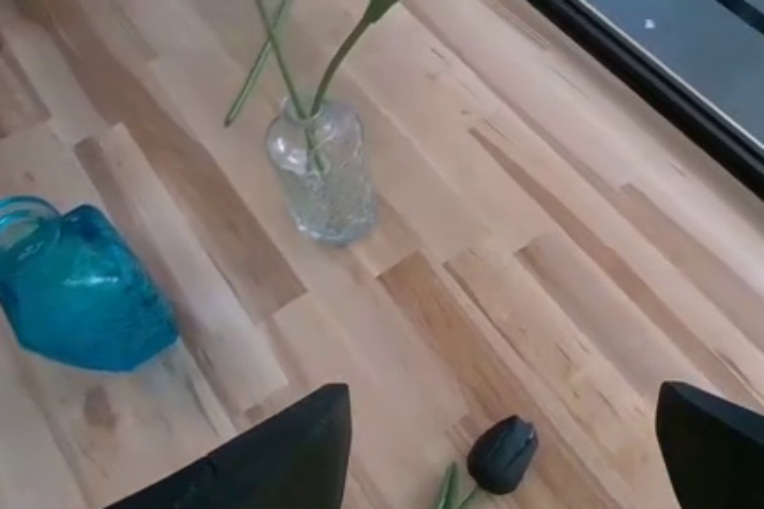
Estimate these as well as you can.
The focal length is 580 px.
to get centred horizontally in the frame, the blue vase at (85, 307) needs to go right.
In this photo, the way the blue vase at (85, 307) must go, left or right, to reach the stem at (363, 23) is right.
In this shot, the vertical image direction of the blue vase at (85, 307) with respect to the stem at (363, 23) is down.
